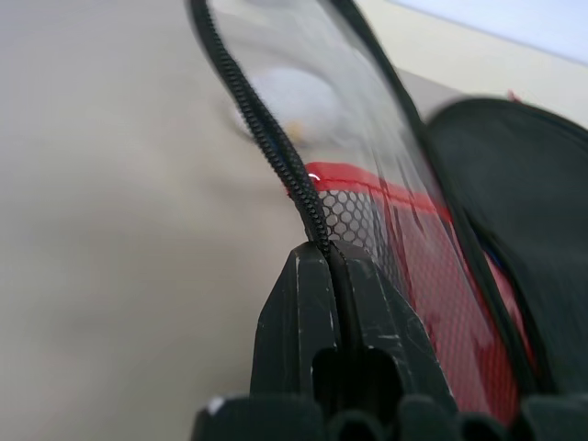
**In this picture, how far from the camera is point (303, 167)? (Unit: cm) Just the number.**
8.7

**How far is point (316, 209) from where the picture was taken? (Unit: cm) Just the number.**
8.8

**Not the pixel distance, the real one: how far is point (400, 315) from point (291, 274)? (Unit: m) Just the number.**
0.022

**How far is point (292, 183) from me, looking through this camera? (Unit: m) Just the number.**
0.086

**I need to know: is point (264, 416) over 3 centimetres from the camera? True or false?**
True.

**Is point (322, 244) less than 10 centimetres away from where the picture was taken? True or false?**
True.

